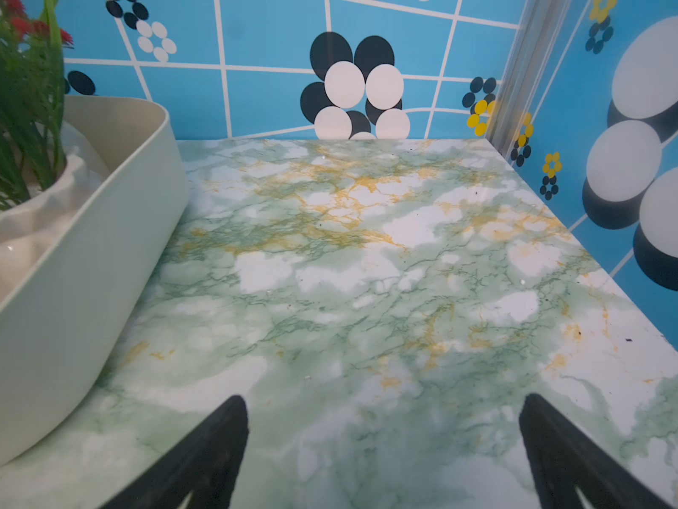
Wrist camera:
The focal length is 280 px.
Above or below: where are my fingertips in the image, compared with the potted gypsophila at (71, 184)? The fingertips appear below the potted gypsophila at (71, 184) in the image.
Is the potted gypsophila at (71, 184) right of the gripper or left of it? The potted gypsophila at (71, 184)? left.
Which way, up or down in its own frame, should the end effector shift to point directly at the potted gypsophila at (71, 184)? Go up.
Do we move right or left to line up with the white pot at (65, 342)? Left for the white pot at (65, 342).
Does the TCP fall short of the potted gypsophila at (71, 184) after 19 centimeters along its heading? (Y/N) N.
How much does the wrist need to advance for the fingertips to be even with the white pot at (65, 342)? Still 3.8 centimeters.
